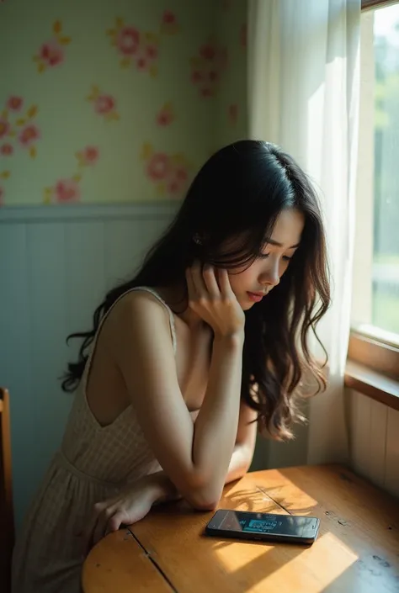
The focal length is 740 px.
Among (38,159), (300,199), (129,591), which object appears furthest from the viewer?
(38,159)

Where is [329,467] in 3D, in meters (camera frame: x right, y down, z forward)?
(0.31, 0.40, 1.75)

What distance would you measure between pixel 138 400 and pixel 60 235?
1.07m

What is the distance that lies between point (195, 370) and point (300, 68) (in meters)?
0.77

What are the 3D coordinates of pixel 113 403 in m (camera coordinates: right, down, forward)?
(-0.18, 0.23, 1.56)

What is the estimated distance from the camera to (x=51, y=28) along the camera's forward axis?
2266 mm

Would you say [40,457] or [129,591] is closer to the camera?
[129,591]

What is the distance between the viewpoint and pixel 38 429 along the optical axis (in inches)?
95.8

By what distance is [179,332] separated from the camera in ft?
5.26

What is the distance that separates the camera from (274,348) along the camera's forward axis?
1.77m

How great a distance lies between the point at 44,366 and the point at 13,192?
568 mm

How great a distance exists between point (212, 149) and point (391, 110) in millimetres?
883

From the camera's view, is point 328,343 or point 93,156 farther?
point 93,156

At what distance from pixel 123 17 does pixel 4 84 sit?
1.44 feet

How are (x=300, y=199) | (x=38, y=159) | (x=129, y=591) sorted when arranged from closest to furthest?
1. (x=129, y=591)
2. (x=300, y=199)
3. (x=38, y=159)

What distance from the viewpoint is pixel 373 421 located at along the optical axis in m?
1.70

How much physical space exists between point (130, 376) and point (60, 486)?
0.35 m

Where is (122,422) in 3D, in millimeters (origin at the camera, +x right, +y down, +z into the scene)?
(-161, 264, 1546)

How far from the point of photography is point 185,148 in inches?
97.8

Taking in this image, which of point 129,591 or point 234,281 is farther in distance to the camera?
point 234,281

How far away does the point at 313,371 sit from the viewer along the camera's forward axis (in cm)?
174

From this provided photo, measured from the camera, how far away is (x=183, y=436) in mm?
1396

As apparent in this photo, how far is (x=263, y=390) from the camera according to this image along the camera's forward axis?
1.74 m
